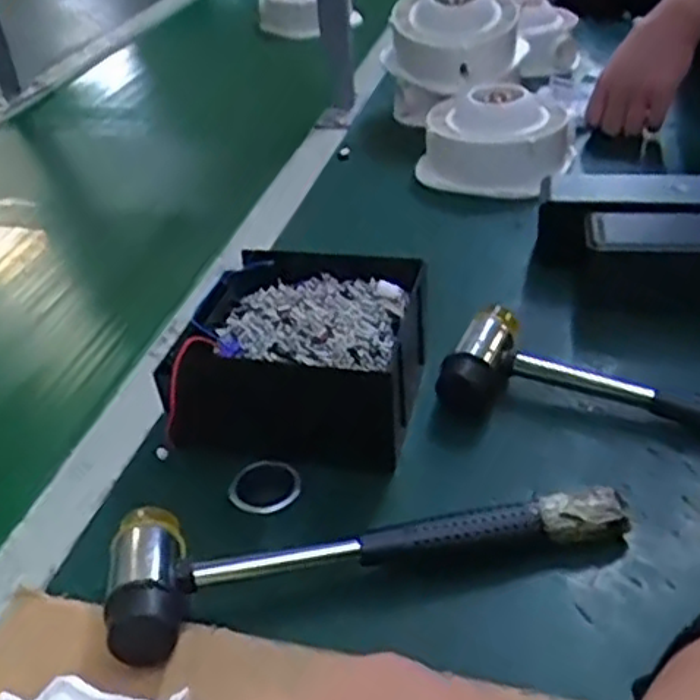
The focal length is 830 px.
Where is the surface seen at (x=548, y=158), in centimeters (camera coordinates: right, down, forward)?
(18.1, -17.4, 75.1)

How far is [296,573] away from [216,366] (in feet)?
0.43

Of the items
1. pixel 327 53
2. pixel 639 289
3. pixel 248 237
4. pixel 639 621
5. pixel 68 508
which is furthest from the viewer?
pixel 327 53

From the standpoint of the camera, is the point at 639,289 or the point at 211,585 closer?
the point at 211,585

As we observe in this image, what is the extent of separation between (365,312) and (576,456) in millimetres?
150

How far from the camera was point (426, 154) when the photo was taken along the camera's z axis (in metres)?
0.79

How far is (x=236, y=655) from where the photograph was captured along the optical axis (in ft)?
1.24

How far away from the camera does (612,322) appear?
59.1 cm

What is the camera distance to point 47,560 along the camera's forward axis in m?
0.43

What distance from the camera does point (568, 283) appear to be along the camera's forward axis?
622 millimetres

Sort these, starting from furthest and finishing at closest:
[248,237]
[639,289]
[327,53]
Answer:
1. [327,53]
2. [248,237]
3. [639,289]

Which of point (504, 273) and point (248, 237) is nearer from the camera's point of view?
point (504, 273)

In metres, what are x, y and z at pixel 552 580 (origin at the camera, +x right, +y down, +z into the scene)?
(0.097, 0.110, 0.399)

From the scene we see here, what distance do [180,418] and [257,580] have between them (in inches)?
4.89

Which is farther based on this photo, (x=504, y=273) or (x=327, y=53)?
(x=327, y=53)

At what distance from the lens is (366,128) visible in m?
0.91

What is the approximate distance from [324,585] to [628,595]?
144mm

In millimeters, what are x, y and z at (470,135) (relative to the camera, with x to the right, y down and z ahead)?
(111, -196, 754)

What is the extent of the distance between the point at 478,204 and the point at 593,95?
227 millimetres

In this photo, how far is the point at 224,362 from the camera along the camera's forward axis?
46.7 centimetres

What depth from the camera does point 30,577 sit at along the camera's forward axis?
426 millimetres

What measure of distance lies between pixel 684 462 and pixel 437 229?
0.32 m

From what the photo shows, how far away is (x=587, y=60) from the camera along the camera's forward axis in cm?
102.2
